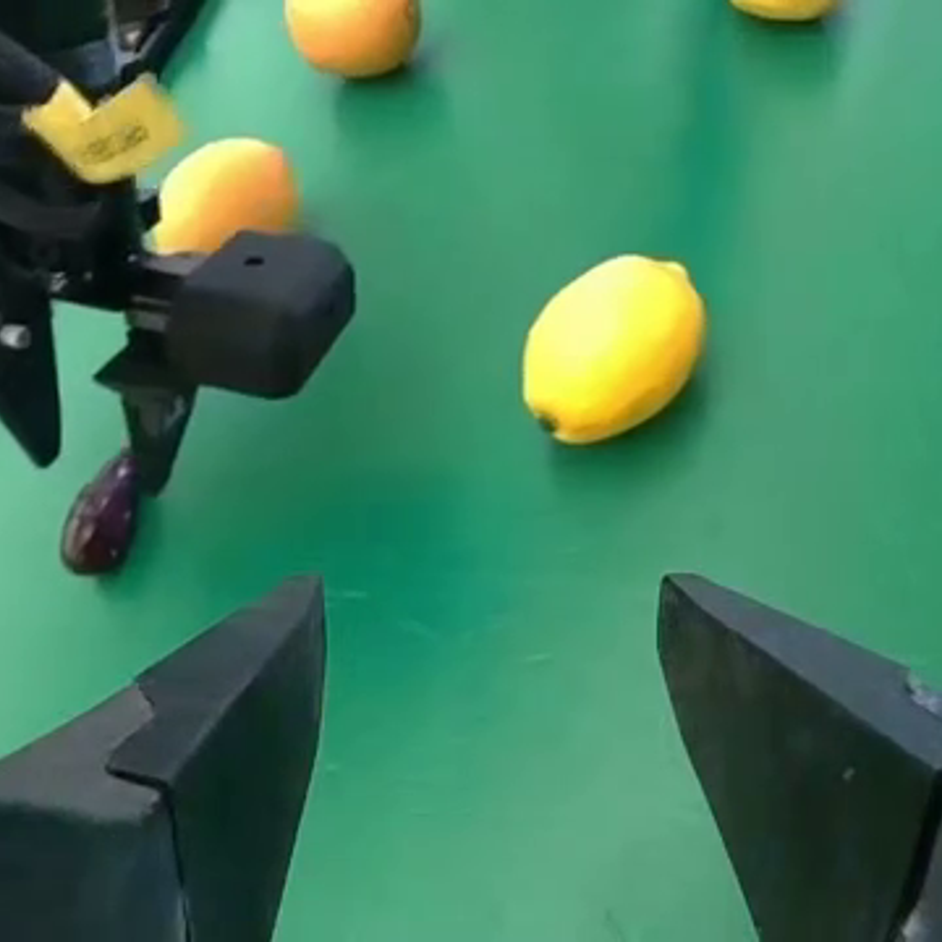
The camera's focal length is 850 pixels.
If a robot mixed up left and right and fetched what it thought was the right one of the yellow fruit at x=613, y=341 and the dark purple eggplant in this image, which would it bring, the dark purple eggplant or the yellow fruit at x=613, y=341? -> The dark purple eggplant
Would shifting the gripper slightly rightward, as seen by the camera, bring it nearer to the yellow fruit at x=613, y=341? -> Yes
Hand placement for shoving the dark purple eggplant toward the gripper: left or right side of it, from the camera's view? -> Left
